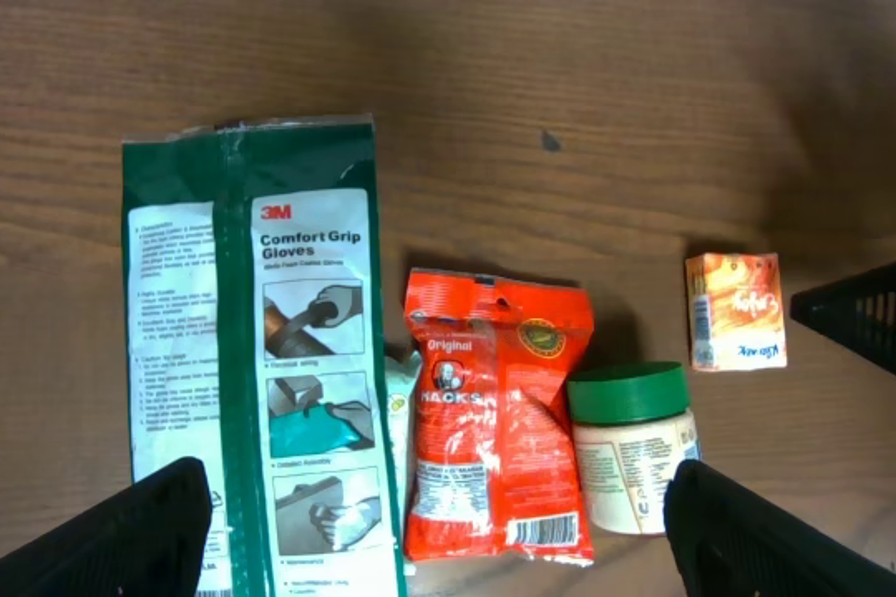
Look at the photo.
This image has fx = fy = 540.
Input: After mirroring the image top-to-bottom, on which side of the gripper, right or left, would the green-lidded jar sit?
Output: Right
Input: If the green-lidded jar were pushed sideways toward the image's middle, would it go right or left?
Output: Left
